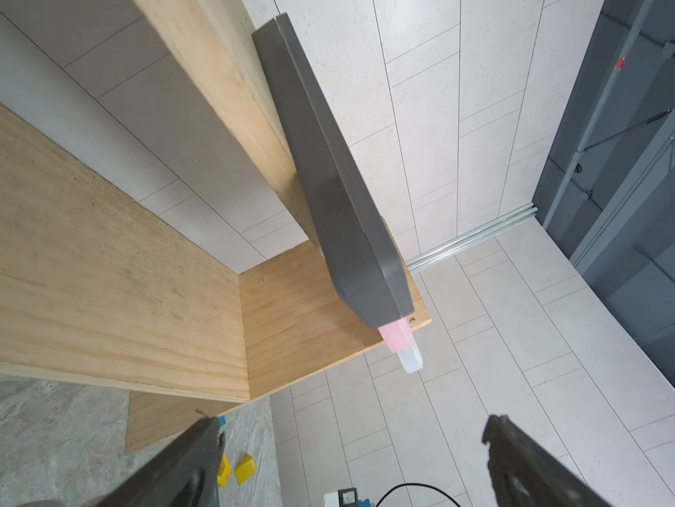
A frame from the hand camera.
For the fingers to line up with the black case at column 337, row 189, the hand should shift 8 millimetres left.
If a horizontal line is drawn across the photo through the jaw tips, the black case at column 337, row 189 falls above it.
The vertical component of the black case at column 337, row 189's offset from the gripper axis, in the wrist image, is 61 millimetres up.
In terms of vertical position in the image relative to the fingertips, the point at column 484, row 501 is further down.
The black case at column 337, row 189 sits 123 millimetres from the camera.
